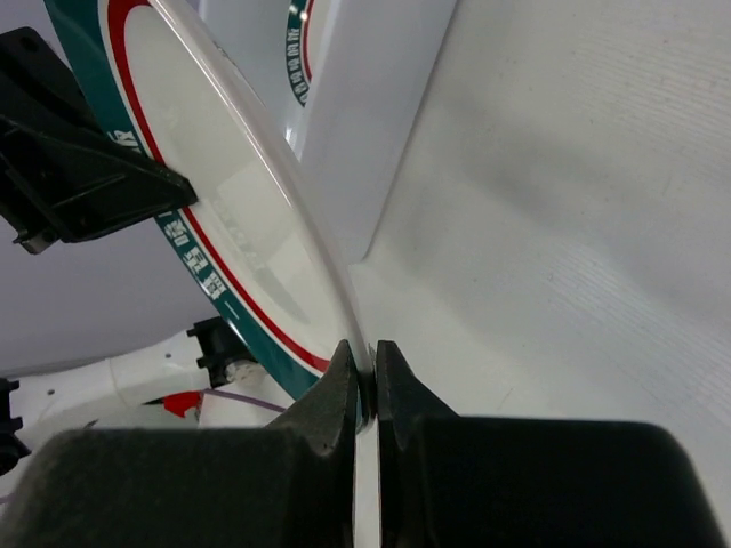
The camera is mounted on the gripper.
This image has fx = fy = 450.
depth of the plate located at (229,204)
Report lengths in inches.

8.5 inches

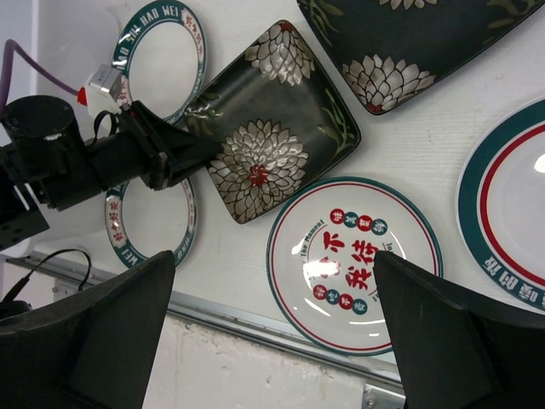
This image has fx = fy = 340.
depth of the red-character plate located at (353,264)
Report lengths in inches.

15.0 inches

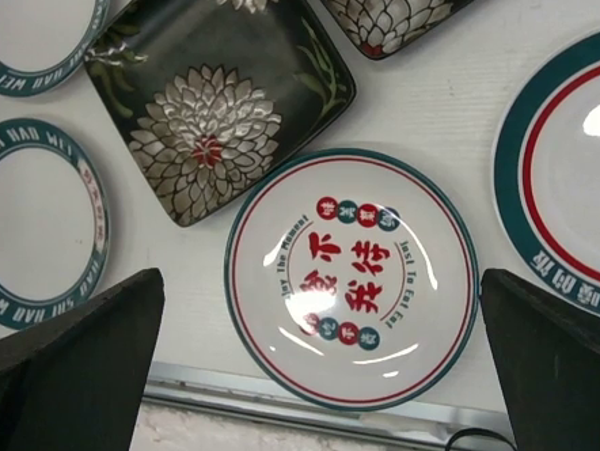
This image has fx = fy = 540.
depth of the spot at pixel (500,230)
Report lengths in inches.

14.9 inches

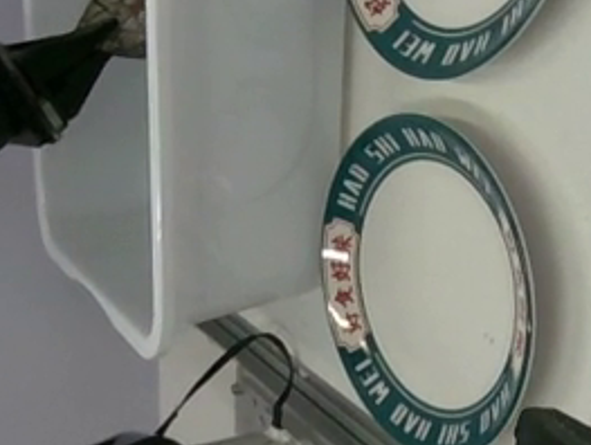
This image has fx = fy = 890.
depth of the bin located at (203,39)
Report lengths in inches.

19.9 inches

